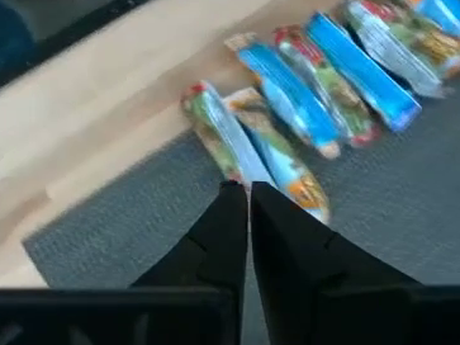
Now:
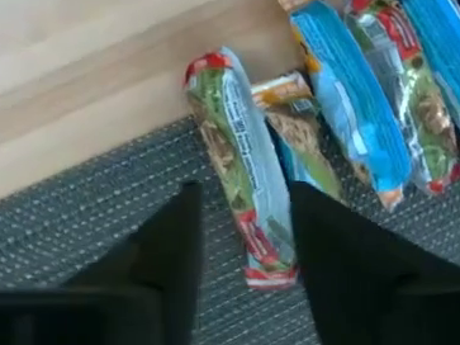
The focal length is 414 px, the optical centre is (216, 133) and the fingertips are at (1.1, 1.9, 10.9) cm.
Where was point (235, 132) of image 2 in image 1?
[218, 129]
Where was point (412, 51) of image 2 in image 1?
[317, 58]
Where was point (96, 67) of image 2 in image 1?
[125, 110]
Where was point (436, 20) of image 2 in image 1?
[330, 38]
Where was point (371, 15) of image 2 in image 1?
[287, 43]
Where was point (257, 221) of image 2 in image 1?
[243, 179]
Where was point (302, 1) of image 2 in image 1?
[244, 44]
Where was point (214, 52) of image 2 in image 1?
[196, 84]
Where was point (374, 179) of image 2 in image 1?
[314, 141]
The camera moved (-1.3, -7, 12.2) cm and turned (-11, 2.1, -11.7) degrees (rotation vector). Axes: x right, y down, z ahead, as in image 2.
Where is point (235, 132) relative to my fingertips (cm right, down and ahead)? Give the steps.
In image 1: (218, 129)
Lens distortion: small
With the camera's turn undone = (218, 129) rotated by (11, -2.1, 11.7) degrees = (212, 48)
Parallax in y = 48 - 132 = -84 px
Pixels from centre = 48 - 133 = -85 px
Depth = (focal length × move down - pixels from centre × move ahead) / parallax = (414 × (-7) - (-85) × 12.2) / (-84) = (-2898 - (-1037)) / (-84) = -1861 / (-84) = 22.2 cm
Right of the camera = (x - centre x) × depth / focal length = (235 - 216) × 22.2 / 414 = 1.0 cm
Down from the camera = (y - centre y) × depth / focal length = (132 - 133) × 22.2 / 414 = -0.1 cm
From the fingertips = (right, down, depth) - fingertips = (1.0, -0.1, 22.2) - (1.1, 1.9, 10.9) = (-0.1, -2.0, 11.3) cm
Between the fingers? no
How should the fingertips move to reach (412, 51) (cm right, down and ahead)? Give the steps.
In image 1: (317, 58)
Lens distortion: small
With the camera's turn undone = (317, 58) rotated by (11, -2.1, 11.7) degrees = (328, -4)
Parallax in x = 328 - 412 = -84 px
Pixels from centre = 328 - 216 = 112 px
Depth = (focal length × move right - pixels from centre × move ahead) / parallax = (414 × (-1.3) - 112 × 12.2) / (-84) = (-538.2 - 1366.4) / (-84) = -1904.6 / (-84) = 22.7 cm
Right of the camera = (x - centre x) × depth / focal length = (412 - 216) × 22.7 / 414 = 10.7 cm
Down from the camera = (y - centre y) × depth / focal length = (51 - 133) × 22.7 / 414 = -4.5 cm
From the fingertips = (right, down, depth) - fingertips = (10.7, -4.5, 22.7) - (1.1, 1.9, 10.9) = (9.6, -6.4, 11.8) cm
Between the fingers? no
